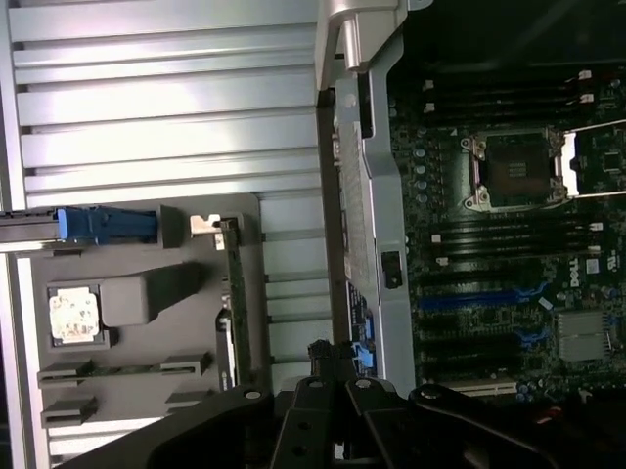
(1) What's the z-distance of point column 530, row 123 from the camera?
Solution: 13.9 in.
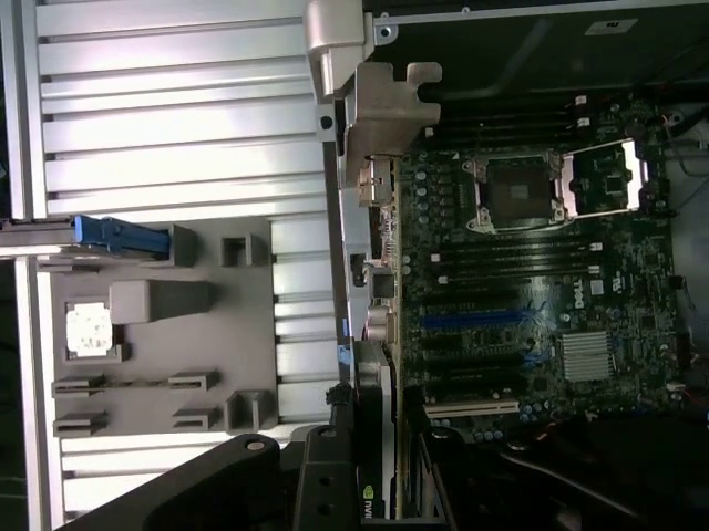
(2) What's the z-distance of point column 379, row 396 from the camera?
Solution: 5.4 in.
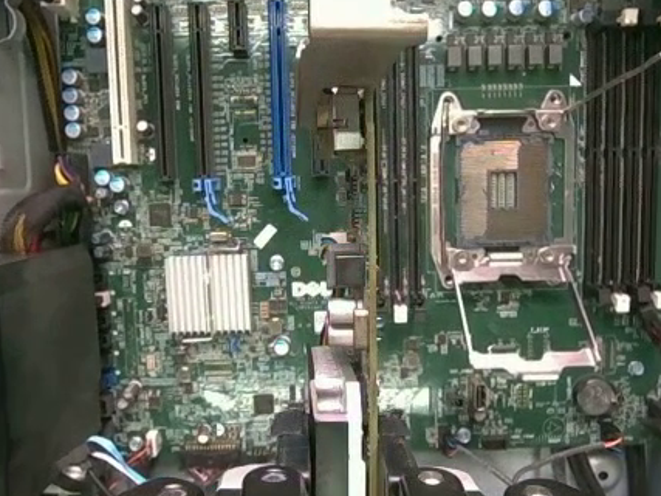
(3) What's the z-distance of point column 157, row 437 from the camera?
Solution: 13.1 in.
